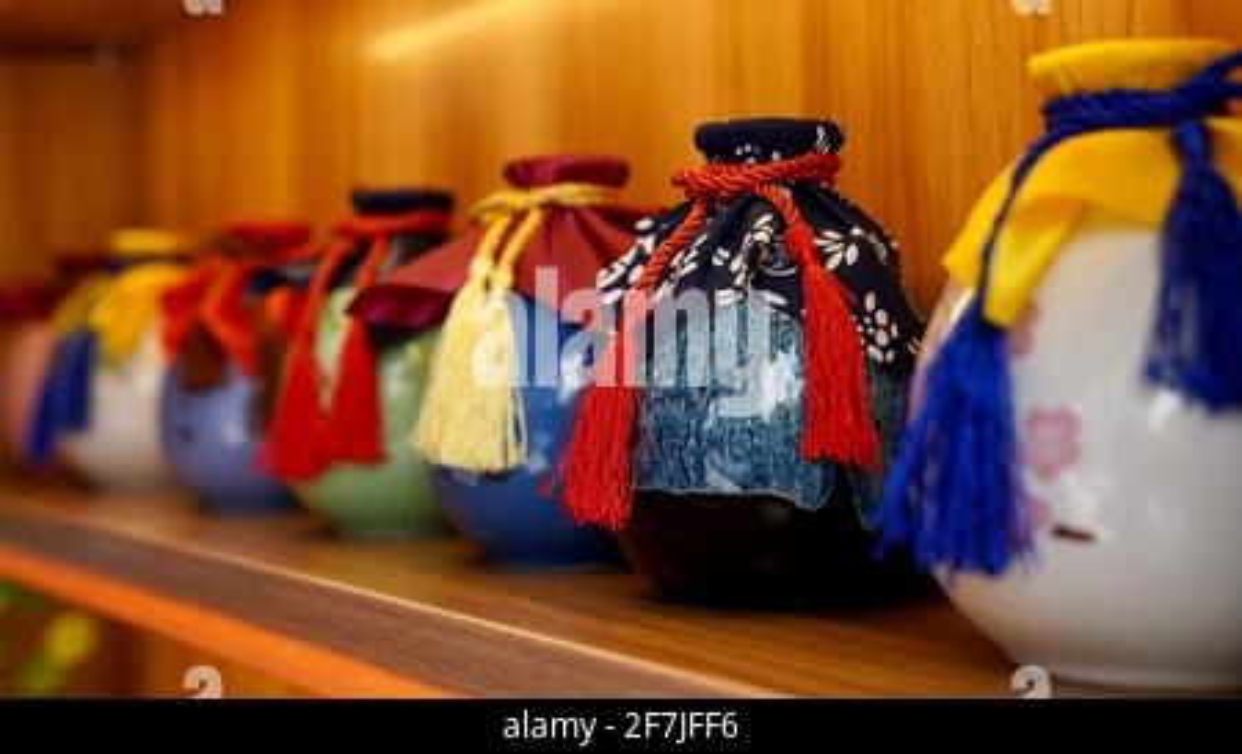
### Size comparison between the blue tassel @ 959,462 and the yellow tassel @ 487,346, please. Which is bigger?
The yellow tassel

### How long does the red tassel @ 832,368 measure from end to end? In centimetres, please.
7 centimetres

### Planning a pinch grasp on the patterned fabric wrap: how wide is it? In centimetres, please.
11 centimetres

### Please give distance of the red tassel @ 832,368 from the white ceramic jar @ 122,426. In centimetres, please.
56 centimetres

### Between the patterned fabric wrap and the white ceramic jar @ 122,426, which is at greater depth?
The white ceramic jar

